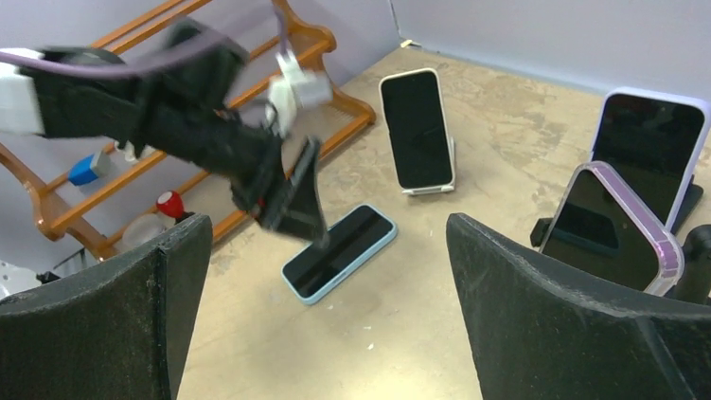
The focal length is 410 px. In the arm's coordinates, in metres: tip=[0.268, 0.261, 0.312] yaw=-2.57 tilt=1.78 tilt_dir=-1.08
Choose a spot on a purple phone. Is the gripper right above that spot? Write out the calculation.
Purple phone: at (613, 220)
Where the gripper would land: below the image
Error right in the image ≈ 0.124 m
Error up in the image ≈ 0.046 m
Image right, in the arm's axes = (cos(yaw), sin(yaw)) = (cos(-2.57), sin(-2.57)) = (-0.841, -0.541)
Image up, in the arm's axes = (-sin(yaw), cos(yaw)) = (0.541, -0.841)
Move = error right × image right + error up × image up = 0.124 × (-0.841, -0.541) + 0.046 × (0.541, -0.841) = (-0.079, -0.106) m
Target = tip + move = (0.268, 0.261) + (-0.079, -0.106) = (0.189, 0.155) m
Length of the move = √((-0.079)² + (-0.106)²) = 0.132 m
Lined up (within 0.02 m)? 0.132 ≥ 0.02, so no
